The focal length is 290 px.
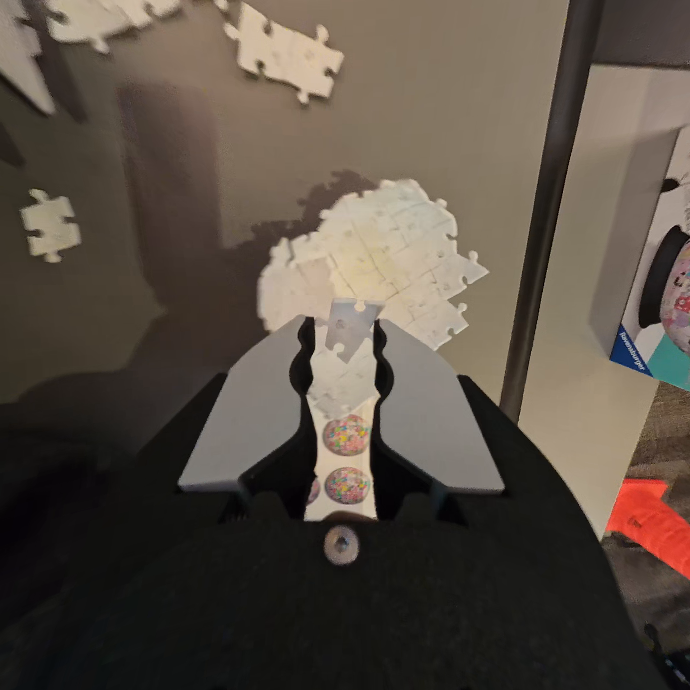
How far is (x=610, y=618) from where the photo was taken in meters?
0.045

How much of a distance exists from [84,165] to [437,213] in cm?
21.4

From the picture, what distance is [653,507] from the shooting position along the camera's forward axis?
4.129 ft

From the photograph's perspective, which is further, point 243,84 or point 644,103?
point 644,103

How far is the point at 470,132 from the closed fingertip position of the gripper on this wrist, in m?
0.173

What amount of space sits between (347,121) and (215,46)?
8.4 centimetres

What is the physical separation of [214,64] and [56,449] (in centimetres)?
29.3

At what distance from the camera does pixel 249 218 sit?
0.654 ft

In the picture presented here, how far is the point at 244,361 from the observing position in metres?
0.097

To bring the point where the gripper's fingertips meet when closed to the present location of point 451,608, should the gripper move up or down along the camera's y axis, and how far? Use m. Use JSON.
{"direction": "down", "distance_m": 0.049}

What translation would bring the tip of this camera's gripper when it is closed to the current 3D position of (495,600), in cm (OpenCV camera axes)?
(2.3, 4.9, -10.0)

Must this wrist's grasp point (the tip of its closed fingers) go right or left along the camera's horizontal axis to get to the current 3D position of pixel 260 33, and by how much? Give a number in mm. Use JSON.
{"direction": "left", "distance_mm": 47}

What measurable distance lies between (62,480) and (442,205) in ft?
1.083

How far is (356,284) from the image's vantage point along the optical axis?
0.196 meters

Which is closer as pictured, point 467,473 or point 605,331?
point 467,473

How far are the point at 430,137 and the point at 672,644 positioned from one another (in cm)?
357.5

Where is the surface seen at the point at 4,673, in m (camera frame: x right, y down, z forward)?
(-0.174, 0.168, 0.148)

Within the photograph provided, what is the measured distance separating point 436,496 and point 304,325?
0.255 feet

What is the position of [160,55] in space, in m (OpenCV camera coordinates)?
(-0.105, -0.165, 0.165)

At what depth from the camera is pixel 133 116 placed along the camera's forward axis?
0.565 ft

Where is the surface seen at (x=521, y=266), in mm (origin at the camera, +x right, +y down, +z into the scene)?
(146, -65, 239)

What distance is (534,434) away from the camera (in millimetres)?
303

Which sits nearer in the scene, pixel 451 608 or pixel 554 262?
pixel 451 608

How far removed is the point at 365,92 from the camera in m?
0.185

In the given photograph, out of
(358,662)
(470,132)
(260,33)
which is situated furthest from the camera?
(470,132)

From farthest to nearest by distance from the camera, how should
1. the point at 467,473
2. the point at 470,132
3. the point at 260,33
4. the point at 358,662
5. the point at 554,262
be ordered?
the point at 554,262 > the point at 470,132 > the point at 260,33 > the point at 467,473 > the point at 358,662

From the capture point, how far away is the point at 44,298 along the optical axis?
0.197 metres
